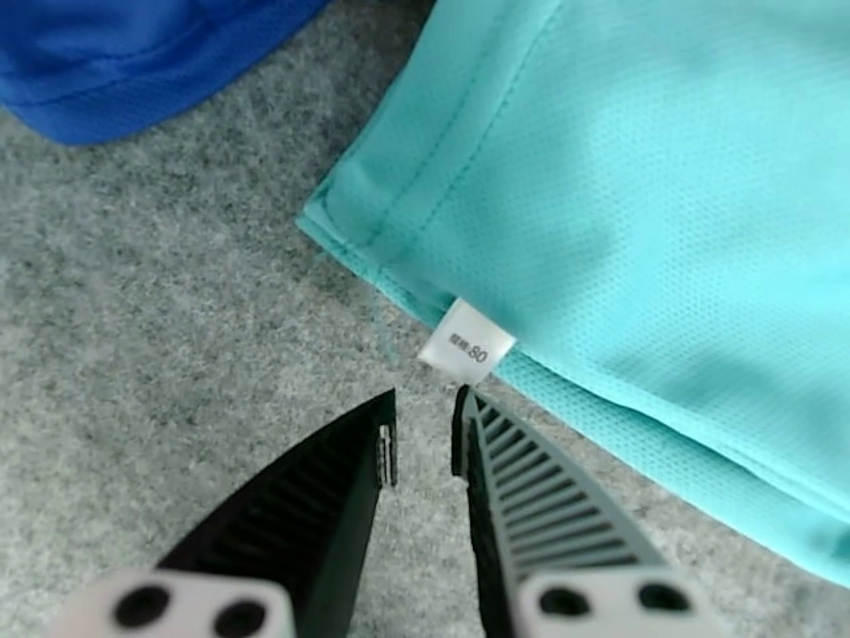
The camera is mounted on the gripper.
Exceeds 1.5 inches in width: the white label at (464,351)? no
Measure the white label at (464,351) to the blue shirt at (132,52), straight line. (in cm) 9 centimeters
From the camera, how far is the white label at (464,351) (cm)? 13 centimeters
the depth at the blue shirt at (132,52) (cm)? 12 centimeters
